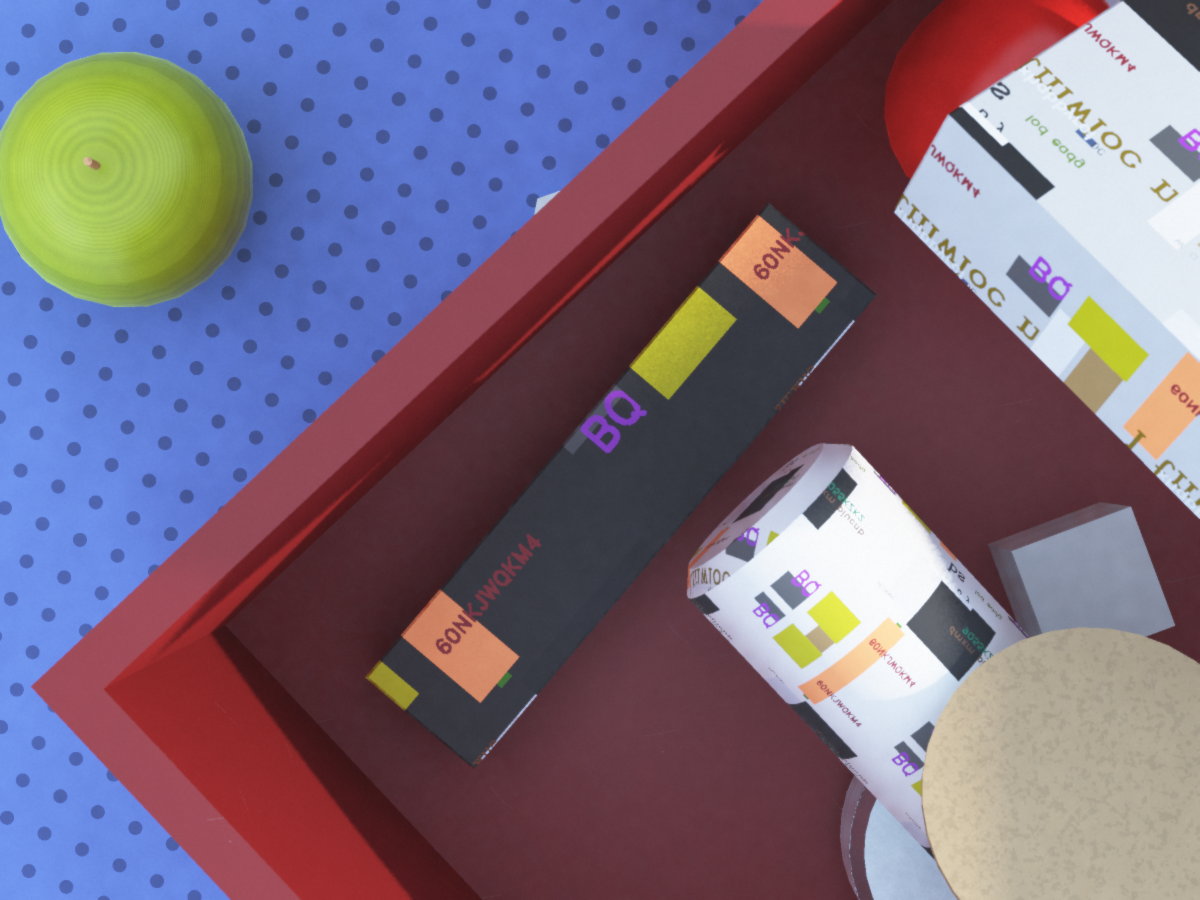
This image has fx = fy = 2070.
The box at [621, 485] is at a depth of 642 millimeters.
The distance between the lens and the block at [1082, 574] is 642 millimeters.
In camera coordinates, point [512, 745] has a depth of 682 millimeters.
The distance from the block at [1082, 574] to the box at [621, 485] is 146 millimeters.
